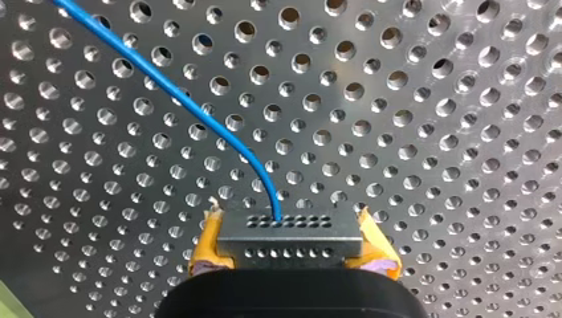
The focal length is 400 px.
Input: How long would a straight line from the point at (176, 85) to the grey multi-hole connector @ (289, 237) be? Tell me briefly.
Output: ~4.3 inches
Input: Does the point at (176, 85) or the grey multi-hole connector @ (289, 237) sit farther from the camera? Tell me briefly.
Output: That would be the point at (176, 85).
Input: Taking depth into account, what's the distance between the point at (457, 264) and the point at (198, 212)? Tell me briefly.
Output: Somewhere around 6.4 inches.
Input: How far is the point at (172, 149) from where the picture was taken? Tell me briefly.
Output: The point at (172, 149) sits about 8.2 inches away.
